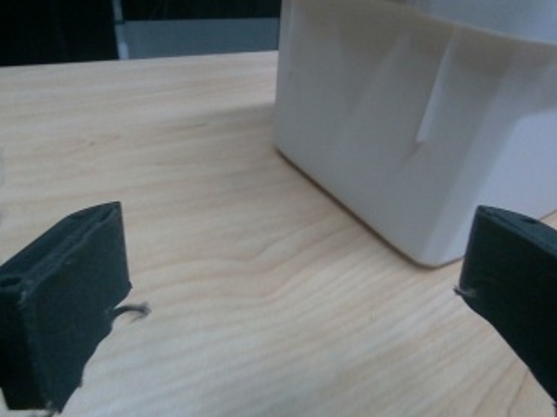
Query: Of the spot at (2, 178) and the spot at (439, 308), which is a longer way from the camera?
Result: The spot at (2, 178).
Query: From the camera, how far is the spot at (147, 261)? Roughly is fine. Spell it out.
Result: Nineteen centimetres.
Query: What distance is the spot at (281, 238) from the camera at? Roughly is fine. Spell it out.
Result: Twenty-one centimetres.
Query: How far away does the spot at (33, 219) sit from the point where this was shot? Roughly is fine. Spell it out.
Result: Twenty-one centimetres.
Query: Depth reading at the spot at (347, 92)? Roughly is fine. Spell it out.
Result: Twenty-one centimetres.
